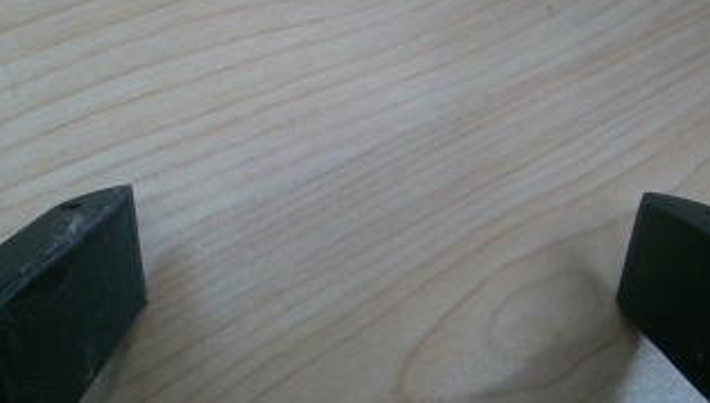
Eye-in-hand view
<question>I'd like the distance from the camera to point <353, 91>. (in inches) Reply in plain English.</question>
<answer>About 4.6 inches.</answer>
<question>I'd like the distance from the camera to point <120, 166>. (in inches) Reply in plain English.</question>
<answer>About 4.2 inches.</answer>
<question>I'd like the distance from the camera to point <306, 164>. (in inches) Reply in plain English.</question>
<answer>About 4.3 inches.</answer>
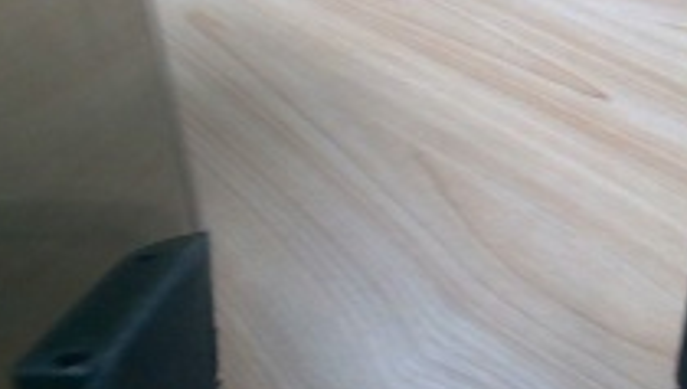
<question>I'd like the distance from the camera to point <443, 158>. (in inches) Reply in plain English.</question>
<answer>About 8.1 inches.</answer>
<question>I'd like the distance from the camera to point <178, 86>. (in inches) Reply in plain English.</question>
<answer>About 9.5 inches.</answer>
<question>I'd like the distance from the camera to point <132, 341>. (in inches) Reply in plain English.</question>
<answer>About 2.9 inches.</answer>
